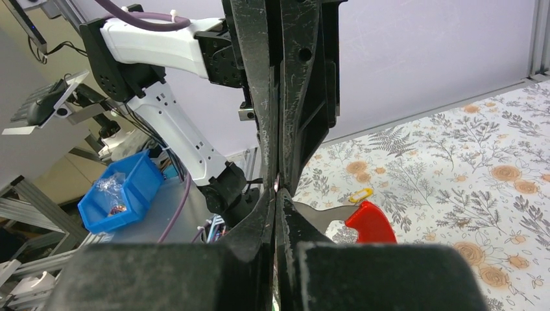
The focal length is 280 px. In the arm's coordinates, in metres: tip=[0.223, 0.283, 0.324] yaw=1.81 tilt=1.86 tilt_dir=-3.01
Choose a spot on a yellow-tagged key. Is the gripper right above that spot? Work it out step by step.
Yellow-tagged key: pixel (363, 194)
Going straight down, the gripper lands: below the image
Gap right in the image ~ 0.063 m
Gap up in the image ~ 0.319 m
Image right, in the arm's axes = (cos(yaw), sin(yaw)) = (cos(1.81), sin(1.81)) = (-0.237, 0.972)
Image up, in the arm's axes = (-sin(yaw), cos(yaw)) = (-0.972, -0.237)
Move = gap right * image right + gap up * image up = 0.063 * (-0.237, 0.972) + 0.319 * (-0.972, -0.237) = (-0.325, -0.014) m
Target = tip + move = (0.223, 0.283) + (-0.325, -0.014) = (-0.102, 0.269) m
Distance to move = sqrt((-0.325)**2 + (-0.014)**2) = 0.325 m
Lined up (within 0.02 m)? 0.325 >= 0.02, so no
